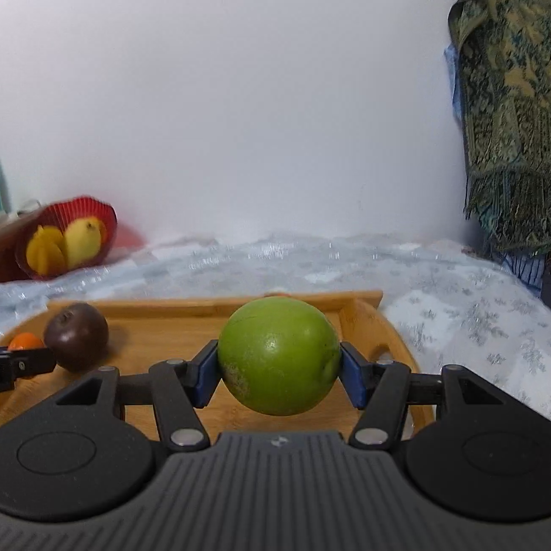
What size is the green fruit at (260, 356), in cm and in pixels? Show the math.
Physical size ≈ 4.9 cm
Edge pixels: (217, 356), (341, 356)
Size in pixels = 341 − 217 = 124 px
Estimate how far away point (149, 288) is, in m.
0.39
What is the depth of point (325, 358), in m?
0.11
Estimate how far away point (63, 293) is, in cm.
37.1
